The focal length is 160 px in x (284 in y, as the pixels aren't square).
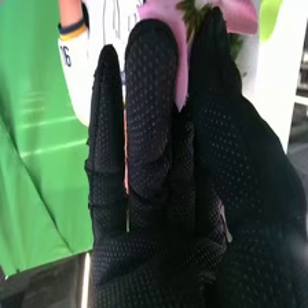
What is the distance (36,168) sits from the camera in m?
1.247

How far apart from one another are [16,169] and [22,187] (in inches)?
3.81

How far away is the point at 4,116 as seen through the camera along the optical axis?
105.7cm

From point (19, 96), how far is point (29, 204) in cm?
52.5

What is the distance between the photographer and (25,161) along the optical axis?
120.3cm

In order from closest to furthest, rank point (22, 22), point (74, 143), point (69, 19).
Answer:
point (69, 19) < point (22, 22) < point (74, 143)

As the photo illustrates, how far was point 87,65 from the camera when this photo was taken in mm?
658

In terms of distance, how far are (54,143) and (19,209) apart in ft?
1.402

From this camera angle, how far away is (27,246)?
1.343 metres

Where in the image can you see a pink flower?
(240,16)

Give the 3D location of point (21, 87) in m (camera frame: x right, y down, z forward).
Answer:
(-0.911, -0.251, 1.045)

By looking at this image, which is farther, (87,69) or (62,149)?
(62,149)

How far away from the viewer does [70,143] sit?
1299mm

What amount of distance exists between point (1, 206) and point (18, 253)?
275mm

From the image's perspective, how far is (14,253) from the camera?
4.346 ft

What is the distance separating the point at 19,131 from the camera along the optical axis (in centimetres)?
112.4

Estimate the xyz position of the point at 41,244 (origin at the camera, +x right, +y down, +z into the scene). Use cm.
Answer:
(-101.8, 46.0, 138.0)

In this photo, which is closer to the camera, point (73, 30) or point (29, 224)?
point (73, 30)
